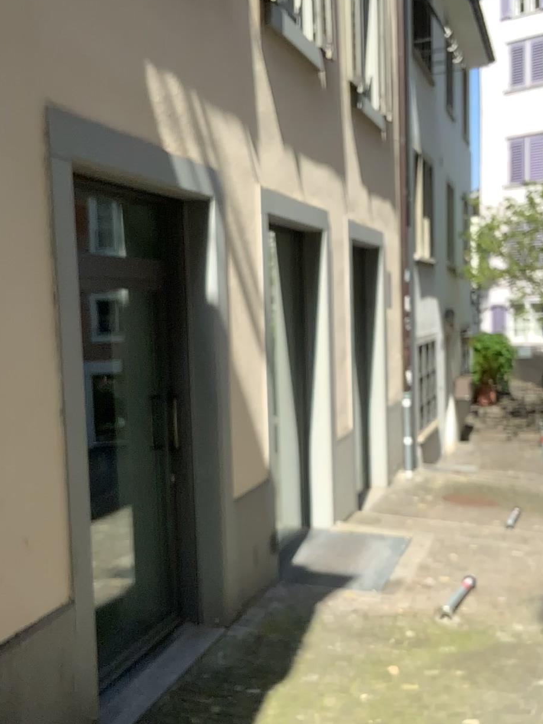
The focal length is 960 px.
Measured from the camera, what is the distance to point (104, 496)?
4.90 meters

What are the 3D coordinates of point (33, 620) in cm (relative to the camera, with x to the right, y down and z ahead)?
(-87, 95, 352)

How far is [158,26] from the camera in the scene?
474 cm

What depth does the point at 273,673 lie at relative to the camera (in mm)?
4768

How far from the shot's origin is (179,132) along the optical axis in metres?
4.99

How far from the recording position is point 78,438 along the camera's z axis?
12.9 ft

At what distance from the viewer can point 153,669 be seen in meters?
4.84

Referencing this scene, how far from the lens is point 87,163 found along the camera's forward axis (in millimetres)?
4048

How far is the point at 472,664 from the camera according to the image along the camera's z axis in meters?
4.78

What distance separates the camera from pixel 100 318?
4.82 metres
